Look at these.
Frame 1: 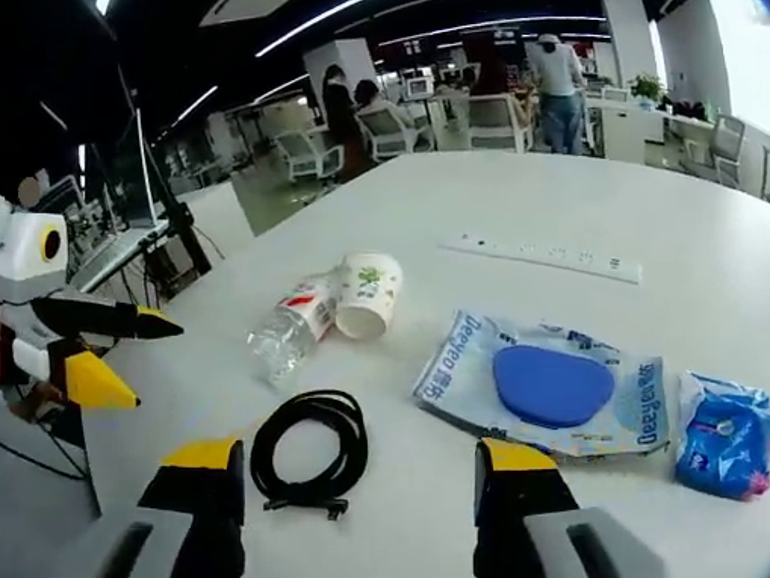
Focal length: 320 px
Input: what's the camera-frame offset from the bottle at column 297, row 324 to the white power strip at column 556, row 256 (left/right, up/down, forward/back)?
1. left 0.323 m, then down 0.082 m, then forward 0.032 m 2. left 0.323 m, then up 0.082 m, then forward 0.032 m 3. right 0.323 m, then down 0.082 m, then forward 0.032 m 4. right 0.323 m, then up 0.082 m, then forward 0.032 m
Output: 4. right 0.323 m, then up 0.082 m, then forward 0.032 m
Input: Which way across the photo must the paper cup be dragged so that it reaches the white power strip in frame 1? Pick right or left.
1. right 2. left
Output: 1. right
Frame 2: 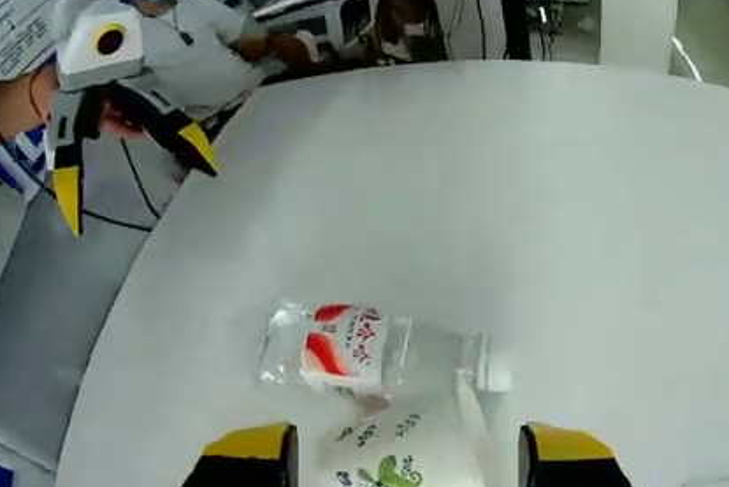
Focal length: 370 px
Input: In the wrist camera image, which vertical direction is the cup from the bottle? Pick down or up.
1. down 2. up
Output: 1. down
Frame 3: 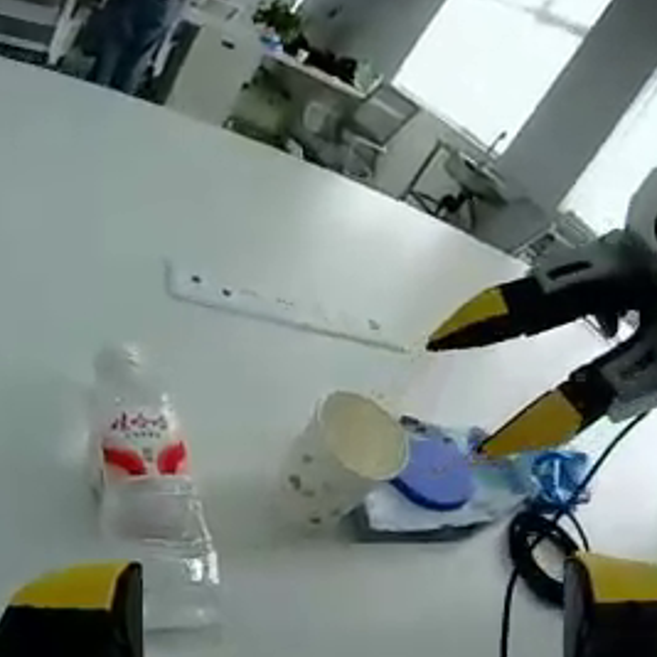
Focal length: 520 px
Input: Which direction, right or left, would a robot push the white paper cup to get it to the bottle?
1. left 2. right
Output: 1. left
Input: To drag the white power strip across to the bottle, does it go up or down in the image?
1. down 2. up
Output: 1. down
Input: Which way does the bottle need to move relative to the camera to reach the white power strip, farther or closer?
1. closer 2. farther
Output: 2. farther
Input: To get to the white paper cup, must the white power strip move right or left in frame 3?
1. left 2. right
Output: 2. right
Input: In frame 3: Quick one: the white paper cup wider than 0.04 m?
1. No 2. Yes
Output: 2. Yes
